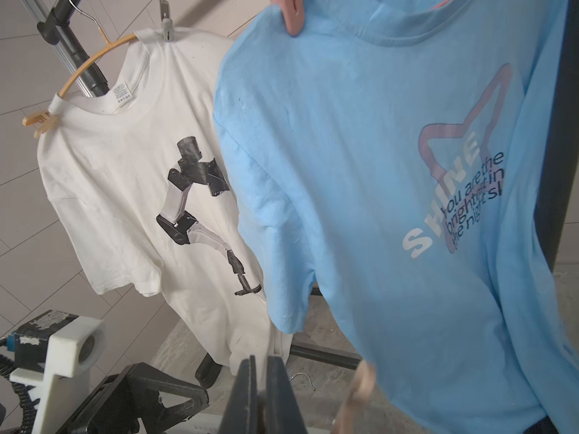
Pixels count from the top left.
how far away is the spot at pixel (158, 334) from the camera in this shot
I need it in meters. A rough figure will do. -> The depth of the spot at pixel (158, 334) is 0.76 m.
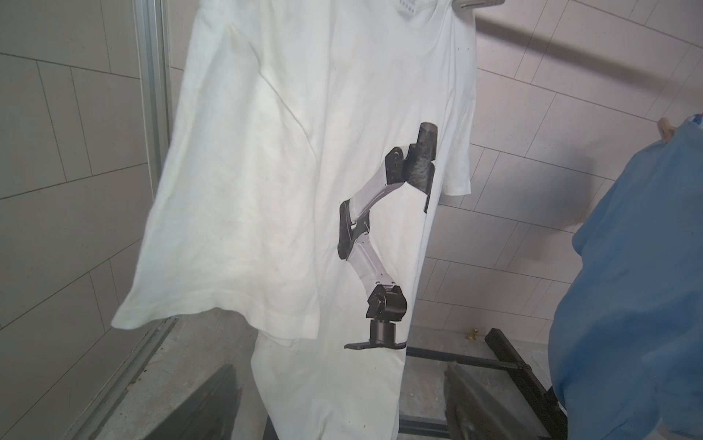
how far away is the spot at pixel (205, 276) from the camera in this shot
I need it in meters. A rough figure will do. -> The depth of the spot at pixel (205, 276) is 0.20 m.
